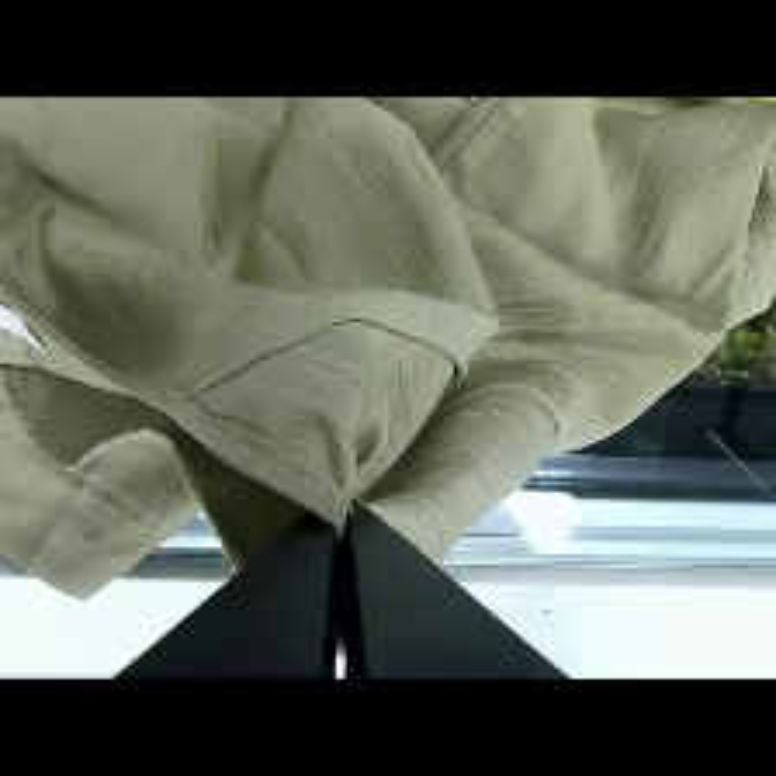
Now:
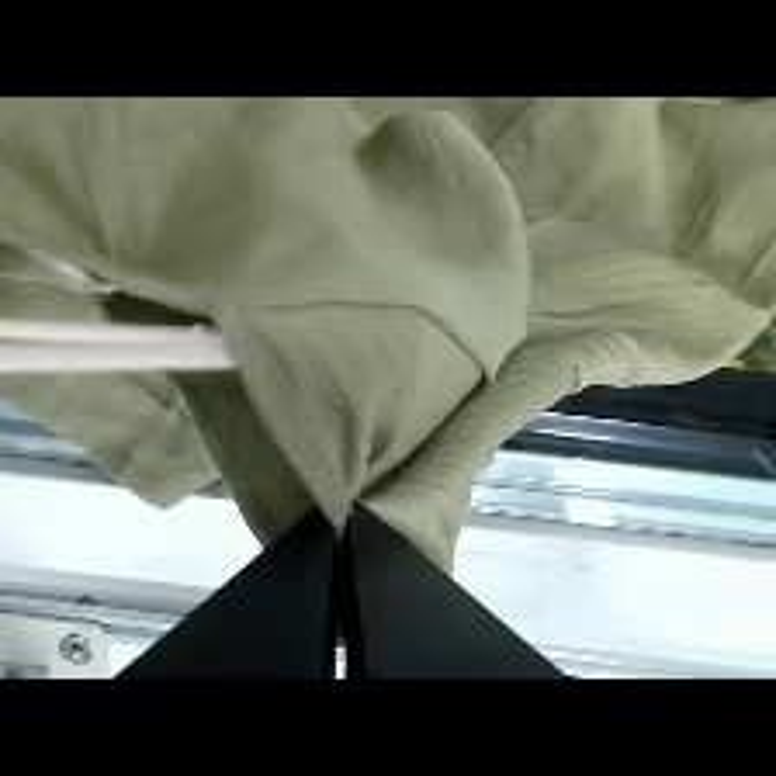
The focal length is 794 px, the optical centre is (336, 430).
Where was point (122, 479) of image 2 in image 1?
[34, 569]
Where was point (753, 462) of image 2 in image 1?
[722, 484]
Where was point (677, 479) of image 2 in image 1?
[644, 510]
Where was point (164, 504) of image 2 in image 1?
[83, 593]
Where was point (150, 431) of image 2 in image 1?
[61, 514]
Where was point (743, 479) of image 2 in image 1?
[712, 503]
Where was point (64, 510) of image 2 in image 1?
out of view
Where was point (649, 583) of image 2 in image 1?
[624, 621]
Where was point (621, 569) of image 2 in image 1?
[594, 610]
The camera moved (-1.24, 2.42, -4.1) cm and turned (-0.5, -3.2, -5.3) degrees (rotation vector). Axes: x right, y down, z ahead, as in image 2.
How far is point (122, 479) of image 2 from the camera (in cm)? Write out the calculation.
In image 1: (34, 569)
Lens distortion: small
With the camera's turn undone = (34, 569) rotated by (0.5, 3.2, 5.3) degrees = (73, 533)
Disparity in y = 533 - 479 = 54 px
Pixels from centre = 533 - 430 = 103 px
Depth = (focal length · move down - pixels from centre · move ahead) / disparity = (794 · 2.42 - 103 · (-4.1)) / 54 = (1921.48 - (-422.3)) / 54 = 2343.78 / 54 = 43.4 cm
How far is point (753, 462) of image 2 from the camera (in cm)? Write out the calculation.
In image 1: (722, 484)
Lens distortion: small
With the camera's turn undone = (722, 484) rotated by (0.5, 3.2, 5.3) degrees = (771, 517)
Disparity in y = 517 - 462 = 55 px
Pixels from centre = 517 - 430 = 87 px
Depth = (focal length · move down - pixels from centre · move ahead) / disparity = (794 · 2.42 - 87 · (-4.1)) / 55 = (1921.48 - (-356.7)) / 55 = 2278.18 / 55 = 41.4 cm
